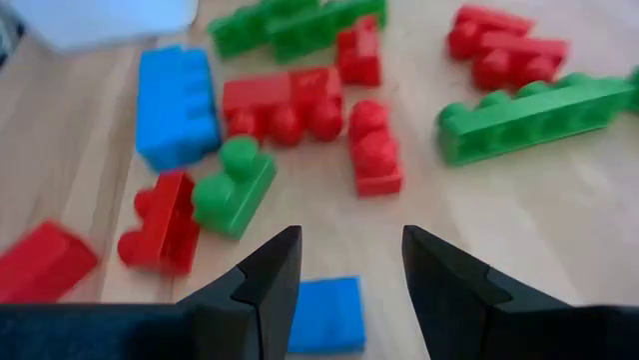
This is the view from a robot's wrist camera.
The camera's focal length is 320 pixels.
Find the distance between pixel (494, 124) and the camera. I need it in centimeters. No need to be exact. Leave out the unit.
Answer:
21
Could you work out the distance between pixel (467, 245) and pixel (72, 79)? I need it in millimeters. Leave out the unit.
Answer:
414
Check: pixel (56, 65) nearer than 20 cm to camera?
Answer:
No
